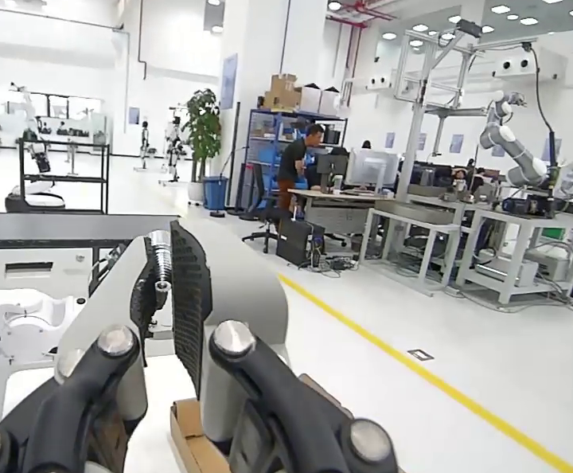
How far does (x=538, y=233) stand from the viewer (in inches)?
173.52

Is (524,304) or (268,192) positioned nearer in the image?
(524,304)

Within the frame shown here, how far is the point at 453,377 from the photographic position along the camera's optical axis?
2.417m

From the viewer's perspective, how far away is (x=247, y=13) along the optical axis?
4883mm

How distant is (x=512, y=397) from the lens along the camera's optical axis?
2303mm

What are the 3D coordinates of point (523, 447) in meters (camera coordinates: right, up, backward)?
(1.073, -0.963, -1.918)

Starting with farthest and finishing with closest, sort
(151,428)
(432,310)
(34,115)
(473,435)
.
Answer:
(34,115)
(432,310)
(473,435)
(151,428)

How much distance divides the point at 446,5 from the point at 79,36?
623.0 cm

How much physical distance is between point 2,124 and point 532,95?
7.881 m

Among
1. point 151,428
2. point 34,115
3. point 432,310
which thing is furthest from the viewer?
point 34,115

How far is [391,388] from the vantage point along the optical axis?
2200 millimetres

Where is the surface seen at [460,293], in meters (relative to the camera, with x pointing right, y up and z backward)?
(1.601, -0.546, -3.995)

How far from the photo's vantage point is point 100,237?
1059 mm

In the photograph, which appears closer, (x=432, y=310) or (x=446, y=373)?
(x=446, y=373)

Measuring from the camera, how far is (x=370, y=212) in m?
4.499

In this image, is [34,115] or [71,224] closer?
[71,224]

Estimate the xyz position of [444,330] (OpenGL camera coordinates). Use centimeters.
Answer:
(113.0, -70.0, -307.7)

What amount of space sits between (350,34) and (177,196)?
15.138 feet

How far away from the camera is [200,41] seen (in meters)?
7.031

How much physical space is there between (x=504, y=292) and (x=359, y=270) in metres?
1.276

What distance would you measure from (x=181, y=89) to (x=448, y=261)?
549.3 cm

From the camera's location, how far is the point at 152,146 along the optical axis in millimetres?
6952

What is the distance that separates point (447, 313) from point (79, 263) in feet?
10.234
